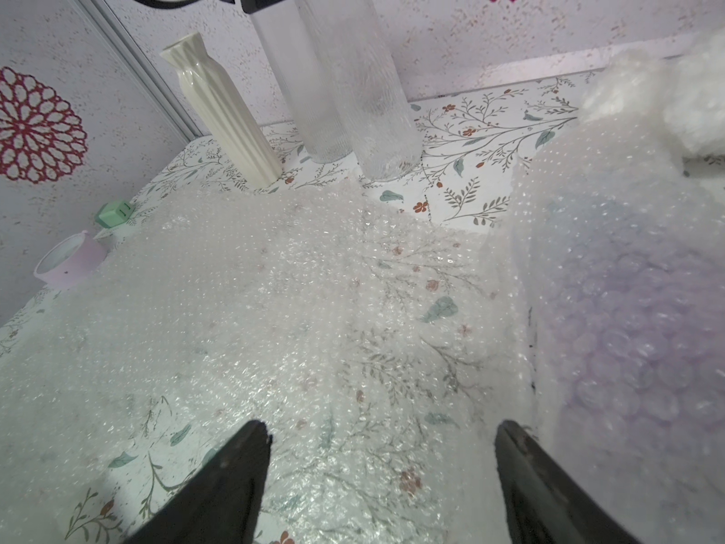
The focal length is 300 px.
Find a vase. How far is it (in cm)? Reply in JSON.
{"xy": [211, 93], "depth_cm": 37.7}
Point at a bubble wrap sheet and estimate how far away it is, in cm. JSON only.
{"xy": [302, 310], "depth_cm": 30.1}
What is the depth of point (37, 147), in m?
0.536
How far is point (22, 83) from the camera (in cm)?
51.4
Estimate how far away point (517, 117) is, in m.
0.382
